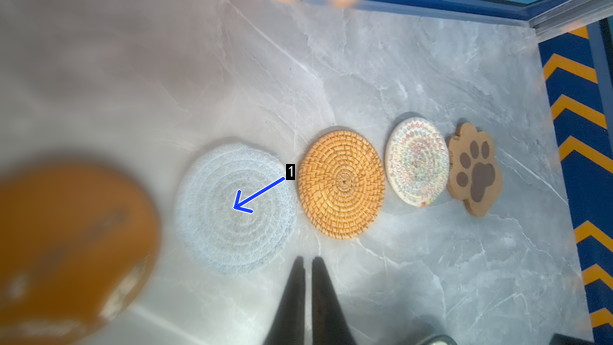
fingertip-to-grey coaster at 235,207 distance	12.2 centimeters.
